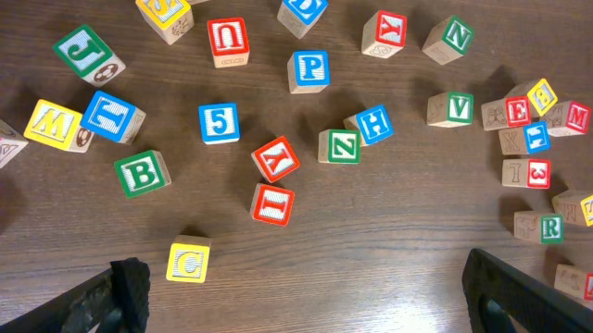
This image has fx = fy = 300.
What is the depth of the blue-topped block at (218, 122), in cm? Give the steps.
Physical size ≈ 3.2 cm
Endpoints: (217, 104), (221, 143)
Size in pixels = √((221 − 217)² + (143 − 104)²) = 39 px
Distance = focal length × physical size / size in pixels = 300 × 3.2 / 39 = 24.6 cm
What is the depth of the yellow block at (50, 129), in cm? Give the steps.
Physical size ≈ 3.0 cm
Endpoints: (46, 143), (60, 105)
Size in pixels = √((60 − 46)² + (143 − 105)²) = 40 px
Distance = focal length × physical size / size in pixels = 300 × 3.0 / 40 = 22.5 cm
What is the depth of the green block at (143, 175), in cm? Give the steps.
Physical size ≈ 2.9 cm
Endpoints: (136, 155), (149, 191)
Size in pixels = √((149 − 136)² + (191 − 155)²) = 38 px
Distance = focal length × physical size / size in pixels = 300 × 2.9 / 38 = 22.9 cm
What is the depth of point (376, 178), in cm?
30.9
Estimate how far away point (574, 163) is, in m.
0.367
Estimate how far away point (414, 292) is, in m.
0.319
